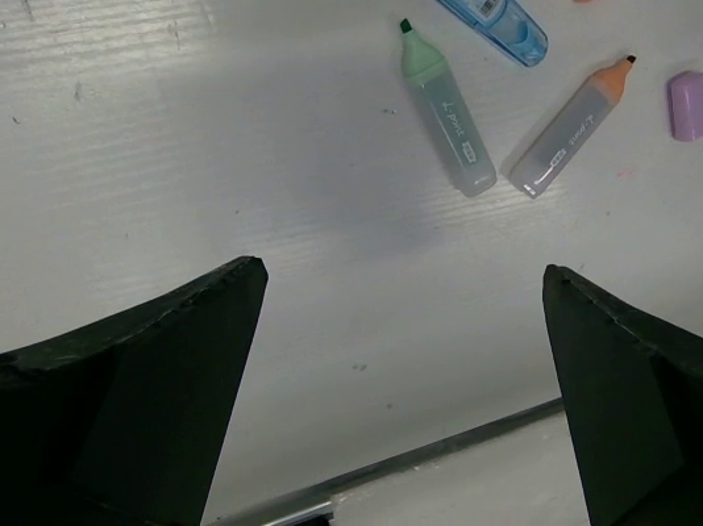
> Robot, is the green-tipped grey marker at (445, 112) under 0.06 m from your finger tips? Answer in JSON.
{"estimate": false}
